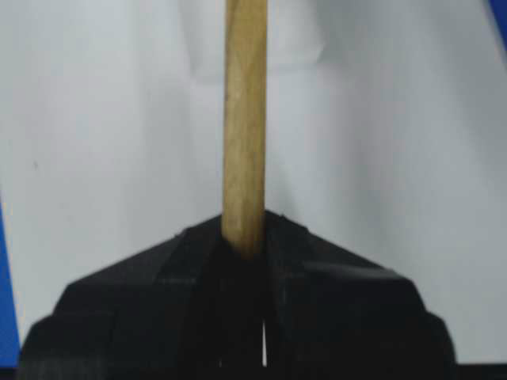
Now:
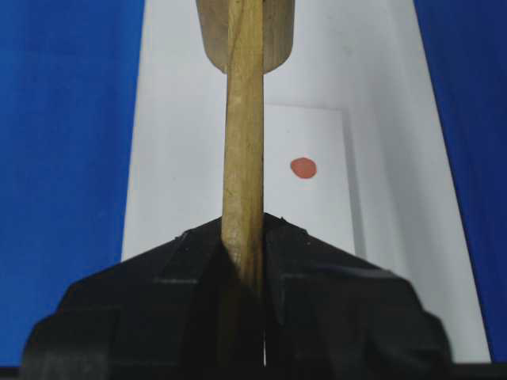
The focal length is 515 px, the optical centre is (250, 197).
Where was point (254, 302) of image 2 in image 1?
moved
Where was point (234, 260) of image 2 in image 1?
moved
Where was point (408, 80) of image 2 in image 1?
out of view
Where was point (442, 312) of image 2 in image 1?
out of view
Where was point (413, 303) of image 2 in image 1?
on the gripper
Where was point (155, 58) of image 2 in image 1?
out of view
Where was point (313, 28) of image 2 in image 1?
out of view
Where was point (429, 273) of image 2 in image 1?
out of view
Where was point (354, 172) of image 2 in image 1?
out of view
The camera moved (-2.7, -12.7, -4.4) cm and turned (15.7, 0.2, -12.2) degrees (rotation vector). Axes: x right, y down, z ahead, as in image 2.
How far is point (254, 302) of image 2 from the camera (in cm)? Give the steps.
Same point in image 1: it moved, so can't triangulate
Depth ≈ 11.4 cm
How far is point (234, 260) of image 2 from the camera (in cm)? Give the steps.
Same point in image 1: it moved, so can't triangulate
Depth ≈ 11.7 cm
